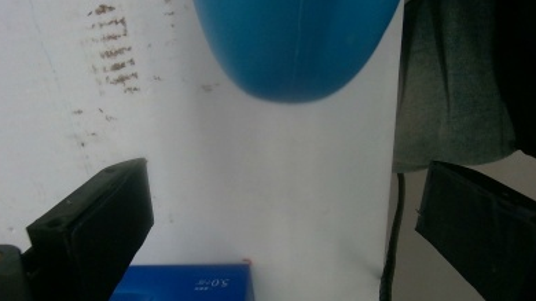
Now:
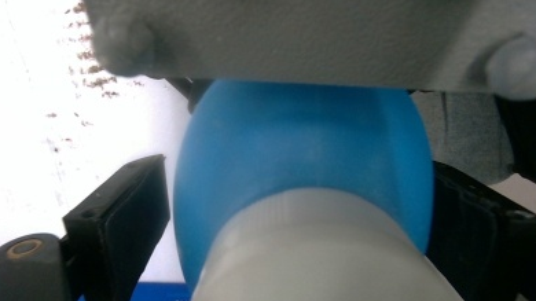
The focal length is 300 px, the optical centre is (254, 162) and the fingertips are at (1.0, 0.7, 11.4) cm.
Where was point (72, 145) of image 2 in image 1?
[97, 139]
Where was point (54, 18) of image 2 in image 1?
[77, 21]
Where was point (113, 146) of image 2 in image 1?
[136, 139]
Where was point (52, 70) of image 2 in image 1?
[77, 70]
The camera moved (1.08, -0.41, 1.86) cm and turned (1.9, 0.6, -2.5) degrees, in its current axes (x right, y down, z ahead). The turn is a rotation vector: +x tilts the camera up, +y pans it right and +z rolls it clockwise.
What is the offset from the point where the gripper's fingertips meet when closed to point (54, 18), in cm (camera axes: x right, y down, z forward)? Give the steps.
In image 1: (77, 21)
Lens distortion: small
Without the rotation = (77, 21) rotated by (-1.9, -0.6, 2.5) degrees = (82, 25)
Shift in x = 82 - 54 = 28 px
Pixels from centre = 82 - 254 = -172 px
Depth = (focal length * move right - pixels from centre * move ahead) / shift = (300 * 1.08 - (-172) * 1.86) / 28 = (324 - (-319.92)) / 28 = 643.92 / 28 = 23.0 cm
Right of the camera: about -15.6 cm
Down from the camera: about -11.2 cm
Offset = (right, down, depth) - fingertips = (-15.6, -11.2, 23.0) - (1.0, 0.7, 11.4) = (-16.6, -11.9, 11.6) cm
If I closed now, would that point be between the fingertips? no
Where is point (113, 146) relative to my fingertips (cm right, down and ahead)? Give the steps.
In image 1: (136, 139)
Lens distortion: small
Without the rotation = (136, 139) rotated by (-1.9, -0.6, 2.5) degrees = (134, 144)
Shift in x = 134 - 113 = 21 px
Pixels from centre = 134 - 254 = -120 px
Depth = (focal length * move right - pixels from centre * move ahead) / shift = (300 * 1.08 - (-120) * 1.86) / 21 = (324 - (-223.2)) / 21 = 547.2 / 21 = 26.1 cm
Right of the camera = (x - centre x) * depth / focal length = (113 - 254) * 26.1 / 300 = -12.3 cm
Down from the camera = (y - centre y) * depth / focal length = (146 - 162) * 26.1 / 300 = -1.4 cm
Offset = (right, down, depth) - fingertips = (-12.3, -1.4, 26.1) - (1.0, 0.7, 11.4) = (-13.3, -2.1, 14.7) cm
If I closed now, would that point be between the fingertips? no
